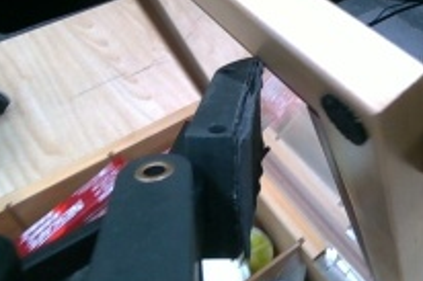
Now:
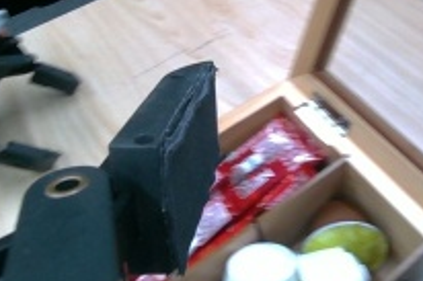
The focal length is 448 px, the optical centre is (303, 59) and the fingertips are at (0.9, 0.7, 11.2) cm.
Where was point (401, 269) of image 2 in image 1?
[272, 264]
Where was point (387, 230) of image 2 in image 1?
[272, 236]
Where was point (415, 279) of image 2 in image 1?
[285, 274]
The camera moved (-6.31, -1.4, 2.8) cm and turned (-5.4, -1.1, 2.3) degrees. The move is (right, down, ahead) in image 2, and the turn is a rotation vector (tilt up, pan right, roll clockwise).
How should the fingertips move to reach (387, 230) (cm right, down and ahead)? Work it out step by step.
Same point in image 1: (272, 236)
Lens distortion: small
With the camera's turn undone = (272, 236) rotated by (5.4, 1.1, -2.3) degrees = (288, 190)
Parallax in x = 288 - 387 = -99 px
Pixels from centre = 288 - 303 = -15 px
Depth = (focal length * move right - pixels from centre * move ahead) / parallax = (448 * (-6.31) - (-15) * 2.8) / (-99) = (-2826.88 - (-42)) / (-99) = -2784.88 / (-99) = 28.1 cm
Right of the camera = (x - centre x) * depth / focal length = (387 - 303) * 28.1 / 448 = 5.3 cm
Down from the camera = (y - centre y) * depth / focal length = (230 - 59) * 28.1 / 448 = 10.7 cm
From the fingertips = (right, down, depth) - fingertips = (5.3, 10.7, 28.1) - (0.9, 0.7, 11.2) = (4.4, 10.0, 16.9) cm
Is that point where the fingertips would close? no
